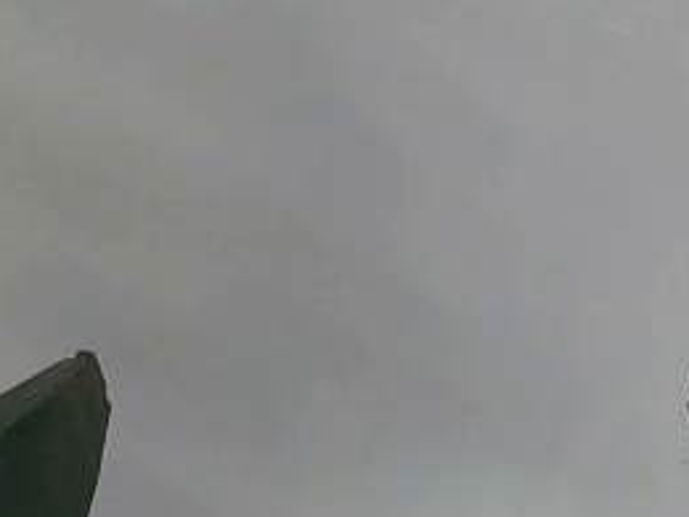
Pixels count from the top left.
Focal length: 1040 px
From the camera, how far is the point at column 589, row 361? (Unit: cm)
roughly 26.9 cm

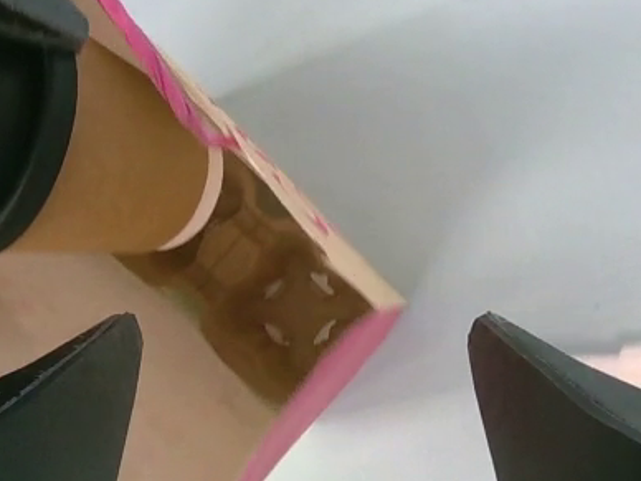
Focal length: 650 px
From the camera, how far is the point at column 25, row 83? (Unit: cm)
roughly 17.2 cm

